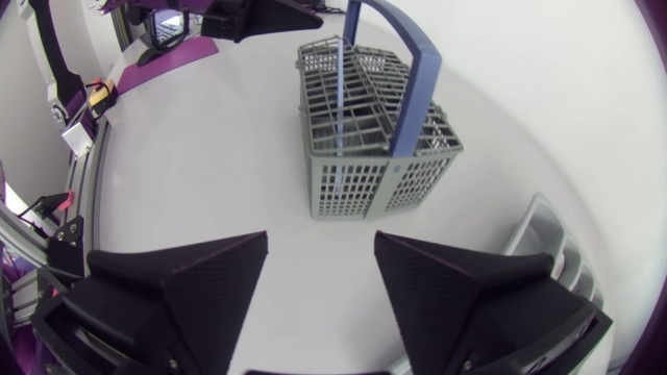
Is the spot at (301,225) nearer to the camera than the spot at (256,173), or the other way round?
Answer: spot at (301,225)
distance from camera to the spot at (493,153)? (Unit: metres) Just the number.
Answer: 0.374
Give an estimate of the distance between the spot at (195,192) and the spot at (256,173). (Unit: metres) Just the number.
Answer: 0.092
How far does the spot at (416,68) sit from the spot at (245,149)? (Unit: metres) Just the number.
Answer: 0.276
Which of the spot at (416,68) and the spot at (195,192) is the camera farther from?
Answer: spot at (195,192)
distance from the spot at (155,230) to the spot at (493,153)? (Unit: metres) Just the number.
Answer: 0.577
